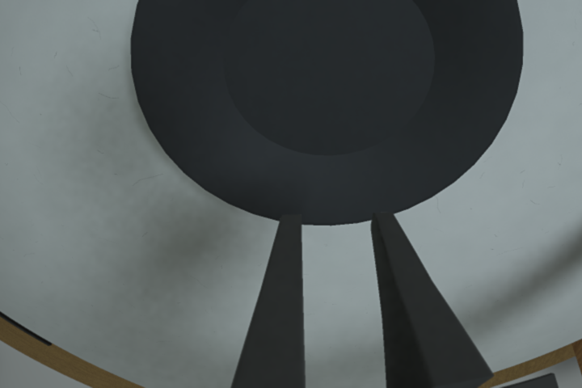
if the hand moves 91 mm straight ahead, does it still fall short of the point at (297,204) nope
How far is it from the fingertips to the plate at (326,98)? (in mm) ~67 mm
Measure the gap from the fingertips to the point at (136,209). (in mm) ~152 mm
